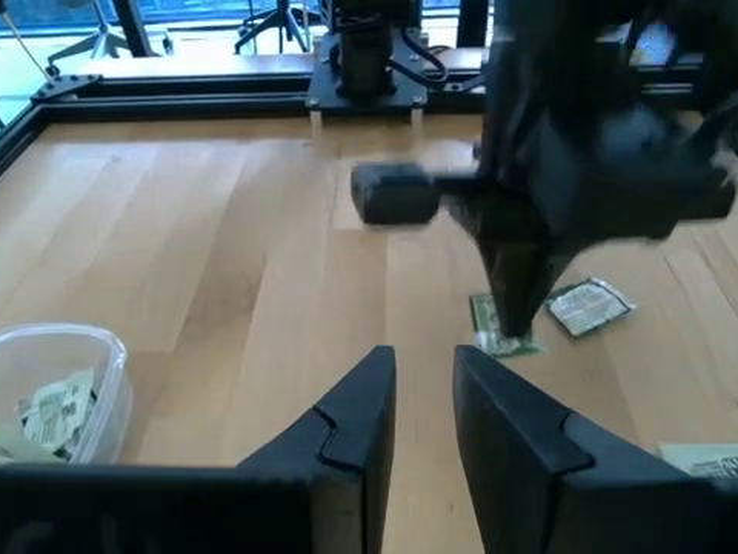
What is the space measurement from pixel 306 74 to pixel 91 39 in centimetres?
265.2

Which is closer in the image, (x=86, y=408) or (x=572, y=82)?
(x=572, y=82)

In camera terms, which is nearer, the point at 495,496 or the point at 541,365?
the point at 495,496

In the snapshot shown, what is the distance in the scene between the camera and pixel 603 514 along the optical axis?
0.151ft

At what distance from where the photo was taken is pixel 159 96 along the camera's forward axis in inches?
21.94

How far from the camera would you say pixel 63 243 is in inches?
15.92

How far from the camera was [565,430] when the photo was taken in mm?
68

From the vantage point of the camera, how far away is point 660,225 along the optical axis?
188 mm

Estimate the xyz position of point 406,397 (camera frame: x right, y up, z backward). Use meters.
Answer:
(0.022, -0.072, -0.295)

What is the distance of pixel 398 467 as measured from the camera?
0.872 feet

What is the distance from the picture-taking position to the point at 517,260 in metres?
0.255

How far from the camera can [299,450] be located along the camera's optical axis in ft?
0.205

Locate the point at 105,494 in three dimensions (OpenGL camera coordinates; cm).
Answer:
(-1.9, -1.6, -3.5)

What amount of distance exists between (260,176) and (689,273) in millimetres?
359

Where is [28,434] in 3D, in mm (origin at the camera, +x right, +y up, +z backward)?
(-186, -86, -266)

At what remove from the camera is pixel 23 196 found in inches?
17.80

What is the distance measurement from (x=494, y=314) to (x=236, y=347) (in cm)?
17.3

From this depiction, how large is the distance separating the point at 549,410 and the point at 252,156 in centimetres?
45.5

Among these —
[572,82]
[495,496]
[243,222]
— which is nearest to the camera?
[495,496]

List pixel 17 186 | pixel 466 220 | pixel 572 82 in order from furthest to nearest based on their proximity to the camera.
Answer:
pixel 17 186, pixel 466 220, pixel 572 82

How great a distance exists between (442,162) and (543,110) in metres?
0.261

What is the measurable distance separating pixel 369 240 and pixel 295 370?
12.9cm

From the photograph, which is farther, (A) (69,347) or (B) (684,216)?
(A) (69,347)
